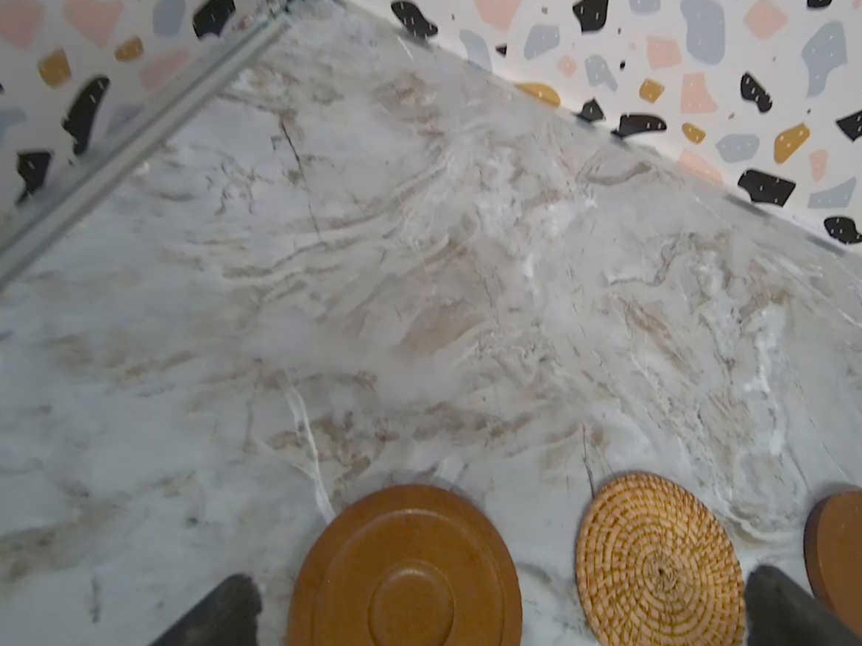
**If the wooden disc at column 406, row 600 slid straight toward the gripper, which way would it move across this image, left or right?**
right

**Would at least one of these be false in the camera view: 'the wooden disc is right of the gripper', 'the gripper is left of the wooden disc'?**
yes

